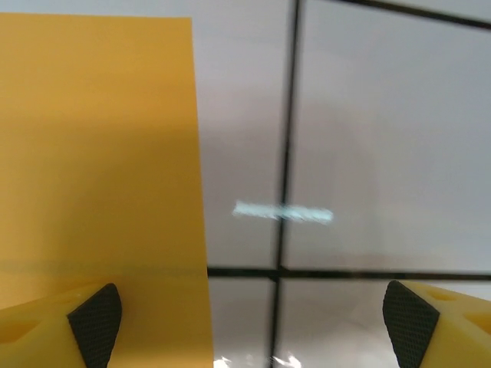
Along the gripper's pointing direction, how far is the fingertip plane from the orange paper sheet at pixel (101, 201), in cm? 1.5
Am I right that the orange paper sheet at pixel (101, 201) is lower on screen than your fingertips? no
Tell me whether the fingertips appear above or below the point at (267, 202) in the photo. below
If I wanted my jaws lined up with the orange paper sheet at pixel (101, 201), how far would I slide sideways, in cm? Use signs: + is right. -4.8
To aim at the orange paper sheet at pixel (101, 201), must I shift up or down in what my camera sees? up
